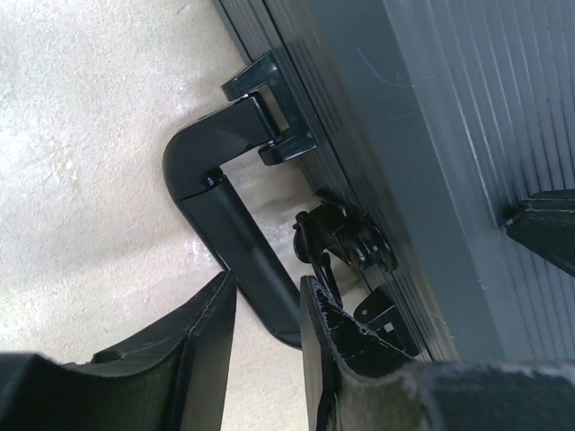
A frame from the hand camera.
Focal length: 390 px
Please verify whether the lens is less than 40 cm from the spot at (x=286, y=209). yep
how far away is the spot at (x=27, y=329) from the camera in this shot 17.2 cm
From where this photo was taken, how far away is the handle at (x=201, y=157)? 15.1 cm
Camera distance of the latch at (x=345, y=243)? 15.1 cm
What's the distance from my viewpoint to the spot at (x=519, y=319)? 13.3 cm
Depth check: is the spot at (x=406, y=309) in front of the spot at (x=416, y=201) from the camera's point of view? nope
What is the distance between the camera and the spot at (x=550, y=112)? 11.2 cm
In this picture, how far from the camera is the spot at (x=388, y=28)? 8.8 cm
